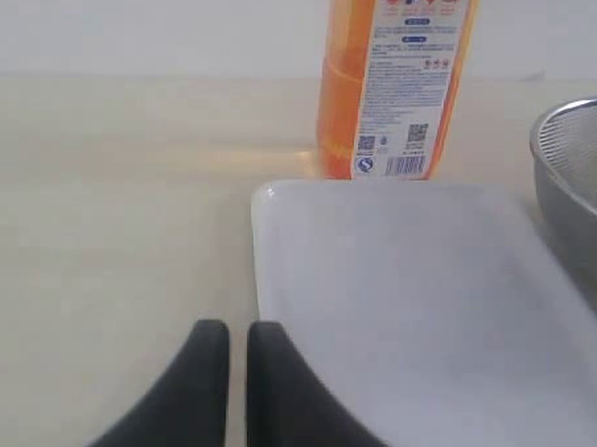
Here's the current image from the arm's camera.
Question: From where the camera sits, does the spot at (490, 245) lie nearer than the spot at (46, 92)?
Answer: yes

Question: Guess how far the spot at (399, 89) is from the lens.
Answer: Somewhere near 45 cm.

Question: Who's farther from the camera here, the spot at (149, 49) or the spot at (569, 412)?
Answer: The farther one is the spot at (149, 49).

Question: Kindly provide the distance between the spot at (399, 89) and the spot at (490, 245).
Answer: I'd say 12 cm.

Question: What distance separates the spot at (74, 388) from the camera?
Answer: The camera is 32 cm from the spot at (74, 388).

